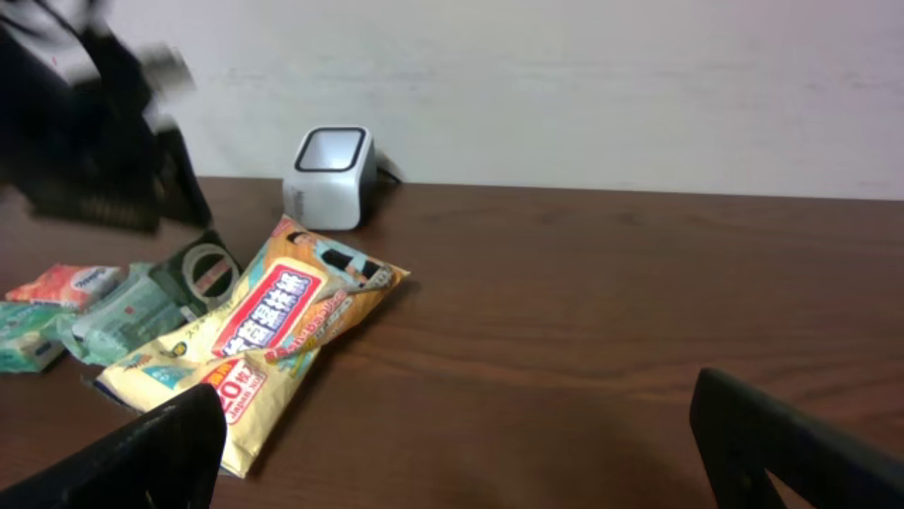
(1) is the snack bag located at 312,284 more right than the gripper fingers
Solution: No
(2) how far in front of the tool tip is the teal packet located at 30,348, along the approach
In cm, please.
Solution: 19.8cm
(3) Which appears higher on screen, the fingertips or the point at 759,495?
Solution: The fingertips
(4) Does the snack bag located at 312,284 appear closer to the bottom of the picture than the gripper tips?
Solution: No
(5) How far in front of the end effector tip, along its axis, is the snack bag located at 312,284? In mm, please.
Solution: 229mm
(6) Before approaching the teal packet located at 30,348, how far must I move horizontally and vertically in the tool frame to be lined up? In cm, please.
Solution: Left 30.5cm; down 13.0cm
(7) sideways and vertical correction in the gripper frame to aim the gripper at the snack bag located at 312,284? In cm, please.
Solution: Left 10.2cm; down 9.3cm
